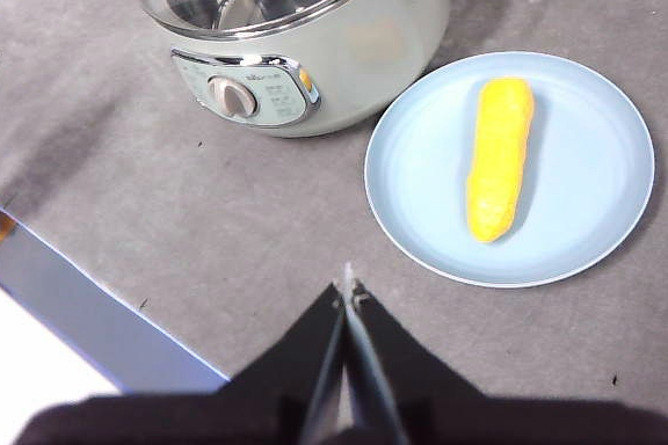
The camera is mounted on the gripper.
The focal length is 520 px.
Looking at this photo, what's the depth of the steamer? Reply in plain English.
Depth: 0.361 meters.
Check whether the corn measures more than 0.053 meters from side to side.
No.
how long is the thing, the corn
Reply in plain English.
Looks like 0.126 meters.
Do you know how wide the plate is? Reply in plain English.
Somewhere near 0.199 meters.
How far into the scene is the corn, counting from the camera? Reply in plain English.
Looks like 0.364 meters.
